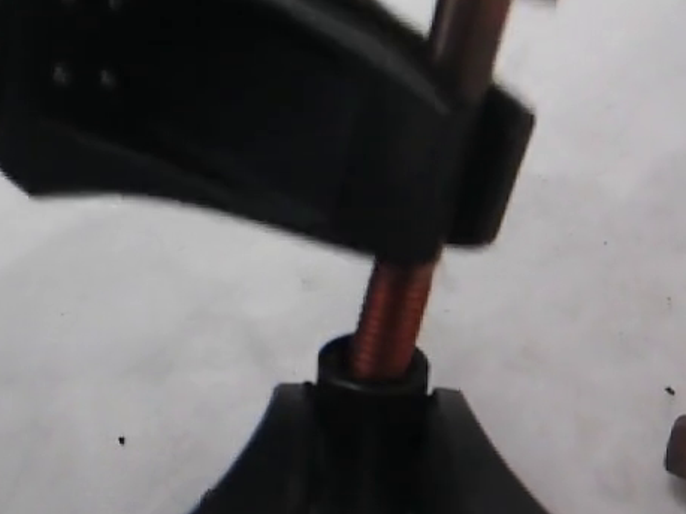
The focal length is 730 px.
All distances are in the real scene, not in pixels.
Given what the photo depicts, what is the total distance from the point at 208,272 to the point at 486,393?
145 millimetres

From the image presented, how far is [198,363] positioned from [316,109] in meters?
0.206

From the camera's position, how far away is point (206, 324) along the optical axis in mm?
297

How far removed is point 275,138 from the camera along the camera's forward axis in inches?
3.82

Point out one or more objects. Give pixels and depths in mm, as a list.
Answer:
- sleeve (368,483): 110 mm

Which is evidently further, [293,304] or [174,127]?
[293,304]

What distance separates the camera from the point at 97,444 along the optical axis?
0.899 ft

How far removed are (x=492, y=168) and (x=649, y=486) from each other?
12.8 cm

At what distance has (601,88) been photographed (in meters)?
0.309

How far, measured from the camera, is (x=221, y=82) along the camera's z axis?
97mm

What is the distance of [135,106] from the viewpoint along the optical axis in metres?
0.102

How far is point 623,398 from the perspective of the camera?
209 mm

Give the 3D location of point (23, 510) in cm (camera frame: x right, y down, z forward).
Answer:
(-11.3, 9.0, 26.5)

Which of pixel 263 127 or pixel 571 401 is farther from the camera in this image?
pixel 571 401

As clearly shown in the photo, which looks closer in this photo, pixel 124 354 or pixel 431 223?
pixel 431 223

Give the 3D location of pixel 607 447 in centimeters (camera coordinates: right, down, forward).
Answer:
(7.3, 5.2, 20.1)

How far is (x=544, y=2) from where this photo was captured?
373 mm

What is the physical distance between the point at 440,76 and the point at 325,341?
0.600 ft
